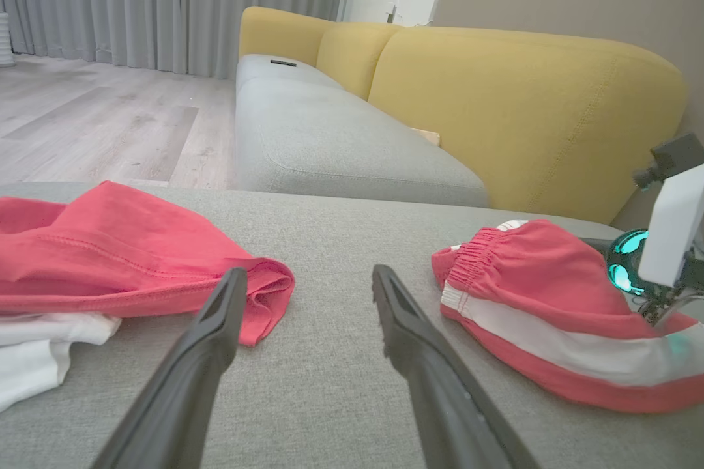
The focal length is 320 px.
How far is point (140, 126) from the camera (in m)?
1.652
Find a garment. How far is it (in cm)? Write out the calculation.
Pixel: (528, 280)
Endpoints: (538, 384), (609, 280)
Size in pixels = sqrt((609 - 538)^2 + (384 - 280)^2) = 126 px
Real size ≈ 8.3 cm
Distance from the camera = focal length * real size / size in pixels = 320 * 8.3 / 126 = 21.1 cm
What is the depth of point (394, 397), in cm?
19.5
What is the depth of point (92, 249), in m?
0.186
